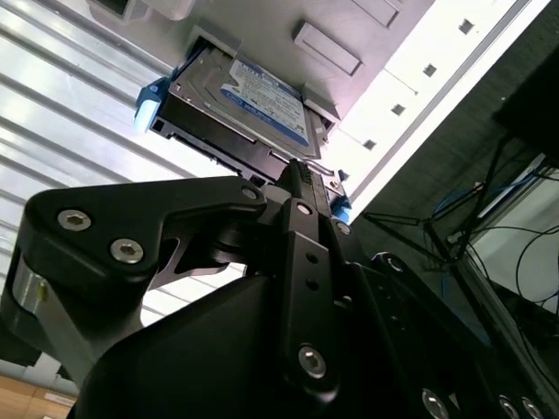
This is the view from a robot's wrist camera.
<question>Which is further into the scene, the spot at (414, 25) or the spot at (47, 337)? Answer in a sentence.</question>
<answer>Between the spot at (414, 25) and the spot at (47, 337), the greater distance from the camera belongs to the spot at (414, 25).</answer>
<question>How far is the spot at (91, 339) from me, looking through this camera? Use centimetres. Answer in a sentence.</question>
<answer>Measured from the camera, the spot at (91, 339) is 6.7 centimetres away.</answer>
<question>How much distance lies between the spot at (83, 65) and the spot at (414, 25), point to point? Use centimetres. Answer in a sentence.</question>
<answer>Between the spot at (83, 65) and the spot at (414, 25), the distance is 26.8 centimetres.</answer>
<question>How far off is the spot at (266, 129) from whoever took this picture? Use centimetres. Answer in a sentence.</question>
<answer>The camera sees the spot at (266, 129) at a depth of 18.8 centimetres.</answer>
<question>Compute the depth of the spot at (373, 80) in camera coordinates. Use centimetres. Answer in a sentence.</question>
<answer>The spot at (373, 80) appears at a camera distance of 30.1 centimetres.</answer>
